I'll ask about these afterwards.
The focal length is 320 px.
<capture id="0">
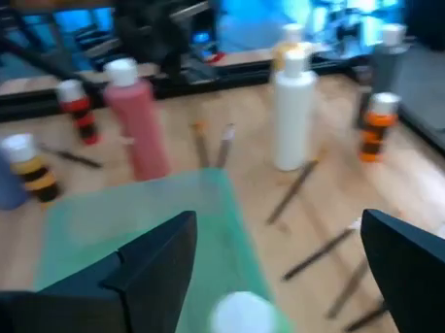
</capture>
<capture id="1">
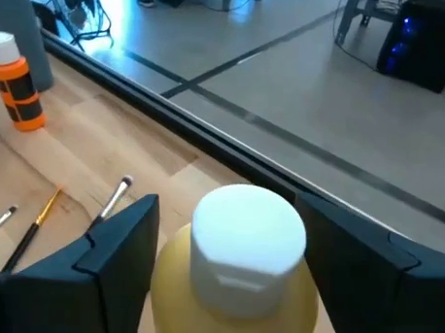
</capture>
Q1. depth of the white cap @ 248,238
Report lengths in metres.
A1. 0.070 meters

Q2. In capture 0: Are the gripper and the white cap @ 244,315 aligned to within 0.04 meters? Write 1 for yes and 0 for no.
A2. 0

